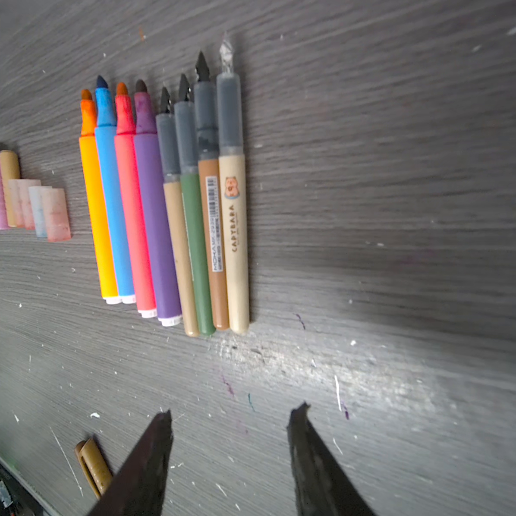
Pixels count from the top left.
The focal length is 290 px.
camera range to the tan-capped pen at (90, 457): 25.9 centimeters
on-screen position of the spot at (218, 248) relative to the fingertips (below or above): above
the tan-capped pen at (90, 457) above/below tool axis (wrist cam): 17.5 centimeters down
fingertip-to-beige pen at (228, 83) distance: 12.3 centimeters
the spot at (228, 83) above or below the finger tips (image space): above
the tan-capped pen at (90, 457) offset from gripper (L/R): 12.6 centimeters left
